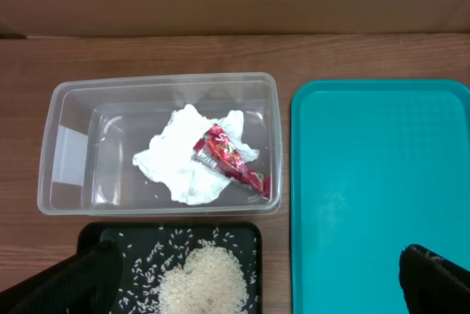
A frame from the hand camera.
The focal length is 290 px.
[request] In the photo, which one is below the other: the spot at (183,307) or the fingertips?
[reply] The spot at (183,307)
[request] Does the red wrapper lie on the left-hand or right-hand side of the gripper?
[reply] Left
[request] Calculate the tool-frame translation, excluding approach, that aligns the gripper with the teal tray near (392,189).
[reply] Right by 0.204 m; down by 0.182 m
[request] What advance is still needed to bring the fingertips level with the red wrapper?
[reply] 0.313 m
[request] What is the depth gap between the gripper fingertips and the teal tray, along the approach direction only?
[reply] 0.316 m
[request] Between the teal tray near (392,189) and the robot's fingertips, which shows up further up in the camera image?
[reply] The teal tray near (392,189)
